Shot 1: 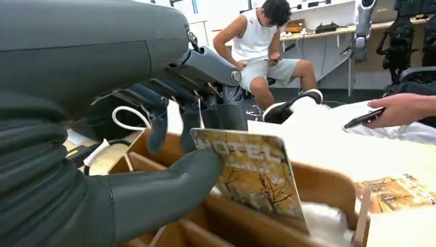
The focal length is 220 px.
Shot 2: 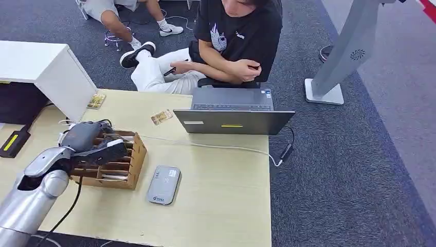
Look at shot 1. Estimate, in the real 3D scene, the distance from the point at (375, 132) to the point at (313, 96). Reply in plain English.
27 centimetres
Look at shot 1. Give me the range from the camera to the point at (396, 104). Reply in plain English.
It's 55 centimetres away.
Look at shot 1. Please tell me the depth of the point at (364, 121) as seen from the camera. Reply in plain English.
The camera is 62 centimetres from the point at (364, 121).
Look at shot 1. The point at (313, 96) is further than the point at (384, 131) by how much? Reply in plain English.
22 centimetres more distance.
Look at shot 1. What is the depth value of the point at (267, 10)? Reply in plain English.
Looks like 150 centimetres.
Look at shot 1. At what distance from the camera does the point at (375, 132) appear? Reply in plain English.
Approximately 63 centimetres.
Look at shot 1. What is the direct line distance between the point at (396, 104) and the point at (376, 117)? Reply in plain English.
About 6 centimetres apart.
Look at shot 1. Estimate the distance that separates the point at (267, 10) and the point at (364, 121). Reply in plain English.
It's about 118 centimetres.
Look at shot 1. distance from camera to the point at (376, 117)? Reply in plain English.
Around 60 centimetres.
